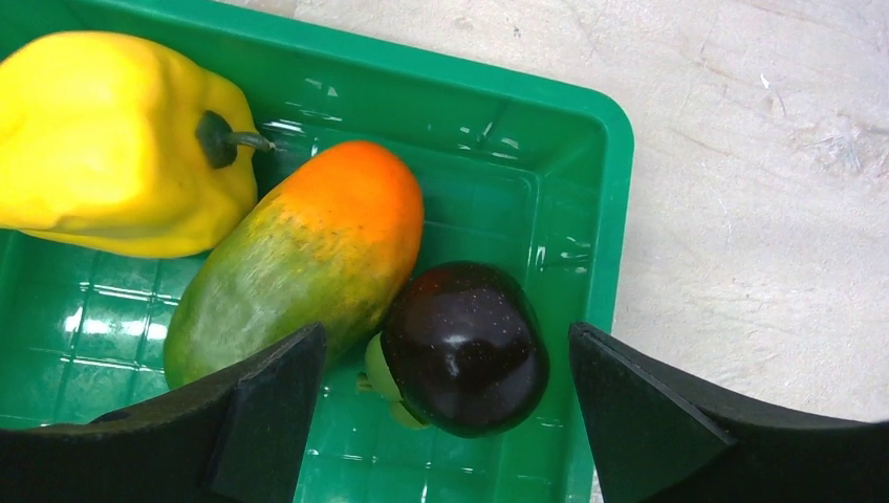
If the green-orange pepper located at (304,262) were moved slightly rightward in the frame, would it get farther from the yellow pepper located at (115,147) in the image?
Yes.
Picture a shutter sliding down over the image from the top. Which gets covered first: the yellow pepper located at (115,147) or the green-orange pepper located at (304,262)?
The yellow pepper.
For someone standing across from the camera and looking straight back at it, is the green-orange pepper located at (304,262) to the right or left of the purple eggplant?
Right.
Is pulling the yellow pepper located at (115,147) to the right in the photo a way to move it away from the purple eggplant?
No.
